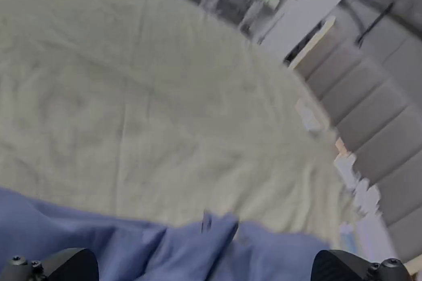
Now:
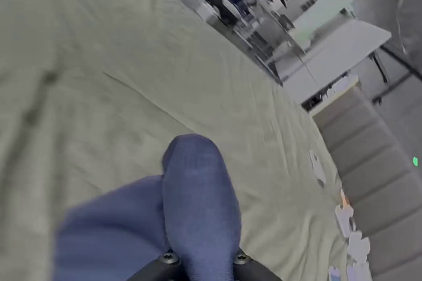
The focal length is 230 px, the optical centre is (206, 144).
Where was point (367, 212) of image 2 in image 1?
[371, 157]
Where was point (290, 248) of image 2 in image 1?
[293, 204]
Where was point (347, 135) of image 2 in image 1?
[335, 79]
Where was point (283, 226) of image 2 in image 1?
[280, 180]
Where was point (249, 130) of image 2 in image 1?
[223, 82]
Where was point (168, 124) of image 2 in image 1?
[118, 82]
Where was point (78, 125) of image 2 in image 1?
[4, 96]
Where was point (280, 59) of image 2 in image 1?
[252, 21]
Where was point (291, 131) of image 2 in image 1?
[272, 82]
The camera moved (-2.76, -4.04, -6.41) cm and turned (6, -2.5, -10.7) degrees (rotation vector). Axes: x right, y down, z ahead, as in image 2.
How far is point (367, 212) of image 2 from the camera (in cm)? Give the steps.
In image 1: (371, 157)
Lens distortion: too large to triangulate
Depth by eye ≈ 74.4 cm
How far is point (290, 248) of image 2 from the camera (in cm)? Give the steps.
In image 1: (293, 204)
Lens distortion: too large to triangulate
Depth by eye ≈ 41.5 cm
